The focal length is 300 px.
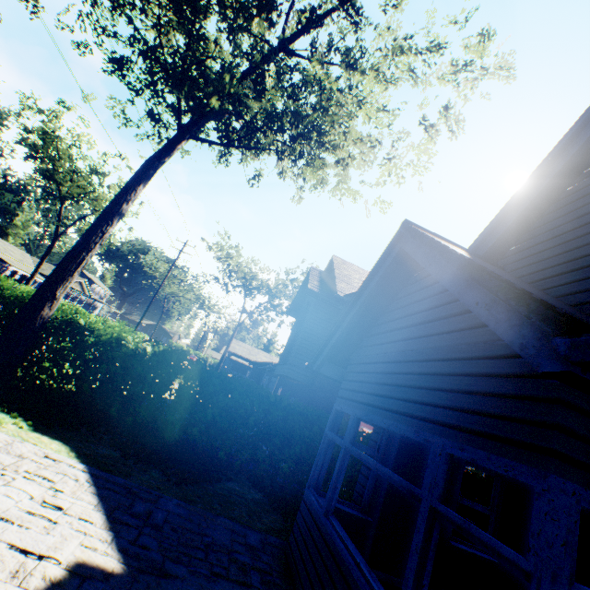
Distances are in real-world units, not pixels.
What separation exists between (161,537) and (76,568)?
122 cm

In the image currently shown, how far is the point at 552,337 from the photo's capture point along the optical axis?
1440 mm

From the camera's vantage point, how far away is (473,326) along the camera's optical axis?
2.99 meters

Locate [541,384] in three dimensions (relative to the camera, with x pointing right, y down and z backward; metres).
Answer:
(1.76, 0.64, -2.10)

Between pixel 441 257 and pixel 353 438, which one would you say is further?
pixel 353 438

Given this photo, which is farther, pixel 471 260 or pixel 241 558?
pixel 241 558

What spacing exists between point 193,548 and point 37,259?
68.0 m

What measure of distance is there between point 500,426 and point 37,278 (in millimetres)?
58370

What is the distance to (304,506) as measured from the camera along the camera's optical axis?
4.99 metres

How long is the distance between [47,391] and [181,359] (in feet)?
10.8

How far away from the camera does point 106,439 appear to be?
6.49 m

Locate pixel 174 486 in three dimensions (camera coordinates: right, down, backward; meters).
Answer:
(-2.31, 3.68, -5.68)

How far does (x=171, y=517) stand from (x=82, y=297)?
8192cm

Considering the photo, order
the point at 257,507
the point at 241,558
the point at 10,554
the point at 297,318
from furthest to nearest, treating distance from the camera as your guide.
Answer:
the point at 297,318 > the point at 257,507 > the point at 241,558 > the point at 10,554

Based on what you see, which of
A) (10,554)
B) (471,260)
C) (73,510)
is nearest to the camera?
(471,260)

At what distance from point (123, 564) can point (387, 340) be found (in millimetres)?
4349

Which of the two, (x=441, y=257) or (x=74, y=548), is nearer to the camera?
(x=441, y=257)

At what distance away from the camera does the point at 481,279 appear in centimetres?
222

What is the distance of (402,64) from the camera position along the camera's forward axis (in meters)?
11.0

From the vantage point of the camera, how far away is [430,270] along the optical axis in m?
3.22

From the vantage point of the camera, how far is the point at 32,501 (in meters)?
3.70

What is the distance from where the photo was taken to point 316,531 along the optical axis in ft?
13.9

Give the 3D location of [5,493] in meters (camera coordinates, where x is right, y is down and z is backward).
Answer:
(-3.58, 2.45, -3.64)
